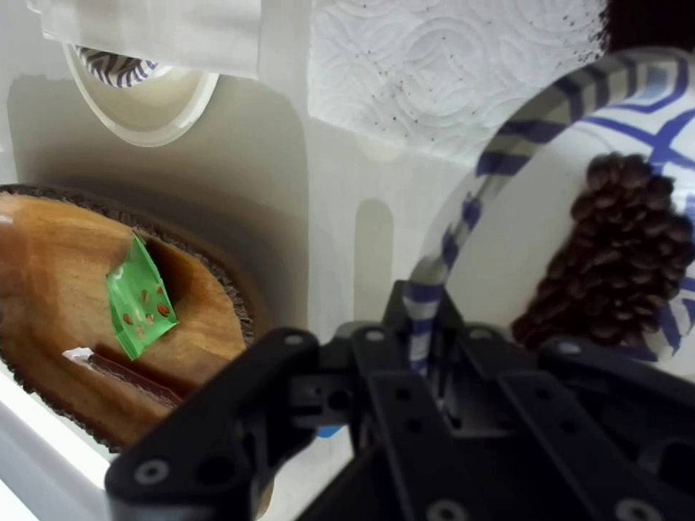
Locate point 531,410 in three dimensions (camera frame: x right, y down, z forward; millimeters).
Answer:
(32, 26, 94)

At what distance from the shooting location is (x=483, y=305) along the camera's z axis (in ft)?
1.04

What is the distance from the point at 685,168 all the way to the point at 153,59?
326mm

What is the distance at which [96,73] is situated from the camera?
421 millimetres

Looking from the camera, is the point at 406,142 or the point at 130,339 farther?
the point at 130,339

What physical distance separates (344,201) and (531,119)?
0.22 meters

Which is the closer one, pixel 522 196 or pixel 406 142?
pixel 522 196

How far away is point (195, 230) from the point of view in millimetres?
454

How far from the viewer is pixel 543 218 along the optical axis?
286mm

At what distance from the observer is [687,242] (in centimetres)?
21.4

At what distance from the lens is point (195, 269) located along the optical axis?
44.1 centimetres

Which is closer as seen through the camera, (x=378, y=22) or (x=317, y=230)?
(x=378, y=22)

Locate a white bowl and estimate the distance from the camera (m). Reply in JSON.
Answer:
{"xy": [519, 239], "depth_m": 0.297}

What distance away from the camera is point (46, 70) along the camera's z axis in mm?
523

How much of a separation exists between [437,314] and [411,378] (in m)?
0.04

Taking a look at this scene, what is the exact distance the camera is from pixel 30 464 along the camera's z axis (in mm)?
791

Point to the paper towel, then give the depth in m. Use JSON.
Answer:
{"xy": [418, 79], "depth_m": 0.308}

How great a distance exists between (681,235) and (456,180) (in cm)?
12.2

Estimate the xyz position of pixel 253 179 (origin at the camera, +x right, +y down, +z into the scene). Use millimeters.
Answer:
(-72, -61, 400)
